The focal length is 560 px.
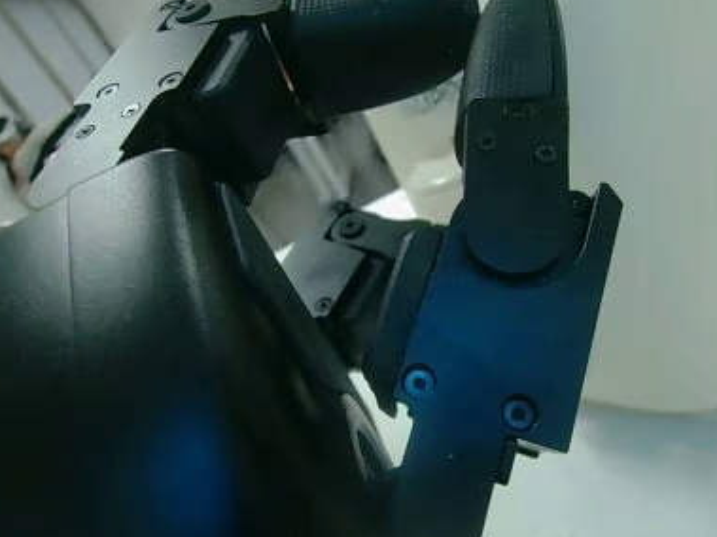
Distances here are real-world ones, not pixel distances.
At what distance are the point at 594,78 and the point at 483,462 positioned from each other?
135mm

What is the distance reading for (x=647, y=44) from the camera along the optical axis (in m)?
0.155

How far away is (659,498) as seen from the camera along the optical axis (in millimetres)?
193

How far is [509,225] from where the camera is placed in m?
0.057

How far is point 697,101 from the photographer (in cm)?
16.5

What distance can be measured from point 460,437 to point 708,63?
167mm

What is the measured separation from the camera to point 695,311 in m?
0.181

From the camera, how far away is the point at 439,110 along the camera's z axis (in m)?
0.198

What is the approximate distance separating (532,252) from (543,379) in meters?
0.013

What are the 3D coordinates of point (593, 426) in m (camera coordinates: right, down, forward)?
(0.102, 0.068, 0.234)

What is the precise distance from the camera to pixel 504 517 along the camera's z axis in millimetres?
221

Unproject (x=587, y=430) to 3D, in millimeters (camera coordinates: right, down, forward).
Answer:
(99, 70, 234)

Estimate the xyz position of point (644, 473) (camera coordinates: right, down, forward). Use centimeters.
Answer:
(10.9, 7.8, 20.4)

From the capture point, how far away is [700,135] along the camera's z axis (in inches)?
6.62

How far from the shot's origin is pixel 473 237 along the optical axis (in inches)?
2.28

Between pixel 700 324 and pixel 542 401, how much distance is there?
0.162 metres

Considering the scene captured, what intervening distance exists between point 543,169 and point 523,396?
0.024 m
